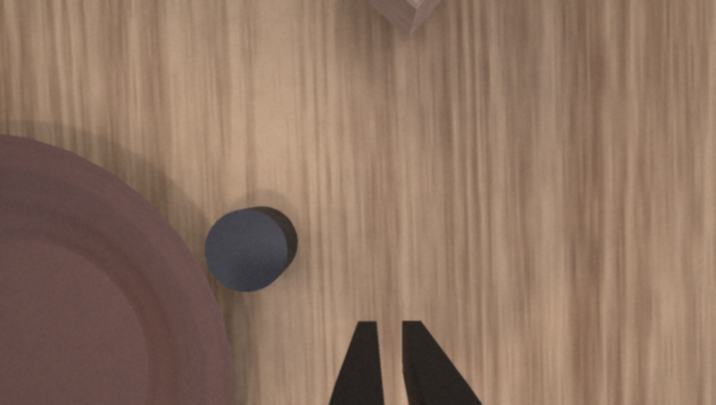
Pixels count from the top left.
How far apart are the cap near (251, 247) and point (568, 318) in real space, point to point? No need to be exact. Reply in plain English.
=> approx 5 inches
How far apart are point (697, 269) and the plate near (99, 292) in real space, point to point? No need to be exact. Reply in plain English.
=> approx 8 inches
How far apart are point (531, 348) and point (368, 80) in real space, point to point? No need to be exact. Reply in plain English.
=> approx 4 inches
How far apart are point (181, 229) and point (56, 15) in real space, point to point? No need to be exact. Reply in plain English.
=> approx 3 inches
camera to the plate near (99, 292) distance pls
No need to be exact. Reply in plain English.
=> About 6 inches.
Tell me the distance from the viewpoint to the cap near (251, 247). No need to be exact. Reply in plain English.
=> Depth: 6 inches.
